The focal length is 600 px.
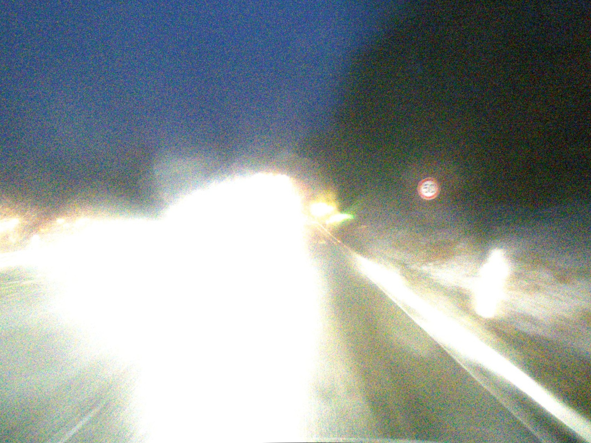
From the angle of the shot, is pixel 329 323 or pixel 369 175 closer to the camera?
pixel 329 323

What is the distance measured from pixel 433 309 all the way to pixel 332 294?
106 inches

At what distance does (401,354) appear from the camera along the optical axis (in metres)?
6.77

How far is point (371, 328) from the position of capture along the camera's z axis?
8.26 meters

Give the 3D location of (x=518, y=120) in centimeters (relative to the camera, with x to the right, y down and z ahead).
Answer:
(657, -285, 1742)

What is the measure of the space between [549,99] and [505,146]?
5239 mm

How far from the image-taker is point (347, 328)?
825 centimetres

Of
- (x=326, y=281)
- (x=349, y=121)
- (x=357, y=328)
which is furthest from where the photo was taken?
(x=349, y=121)

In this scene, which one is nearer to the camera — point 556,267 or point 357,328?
point 357,328

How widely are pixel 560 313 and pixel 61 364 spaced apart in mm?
6369

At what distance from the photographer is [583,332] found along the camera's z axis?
281 inches

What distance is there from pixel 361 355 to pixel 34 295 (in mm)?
8014

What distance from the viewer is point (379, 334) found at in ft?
25.7

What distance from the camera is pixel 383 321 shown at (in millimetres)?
8752

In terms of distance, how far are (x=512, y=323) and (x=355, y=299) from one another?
10.7 feet

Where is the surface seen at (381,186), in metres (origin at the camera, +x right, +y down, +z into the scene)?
(2.51, -0.96, 17.25)

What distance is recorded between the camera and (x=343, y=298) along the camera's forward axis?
11484 millimetres

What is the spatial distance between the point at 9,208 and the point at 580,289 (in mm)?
10358

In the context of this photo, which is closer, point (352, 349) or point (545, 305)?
point (352, 349)

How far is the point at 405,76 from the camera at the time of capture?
16797 millimetres

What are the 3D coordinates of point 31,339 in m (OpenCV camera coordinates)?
(-3.31, 1.40, 7.56)

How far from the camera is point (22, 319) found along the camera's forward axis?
8997 millimetres

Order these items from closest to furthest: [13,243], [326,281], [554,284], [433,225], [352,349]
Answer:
[352,349]
[554,284]
[13,243]
[326,281]
[433,225]
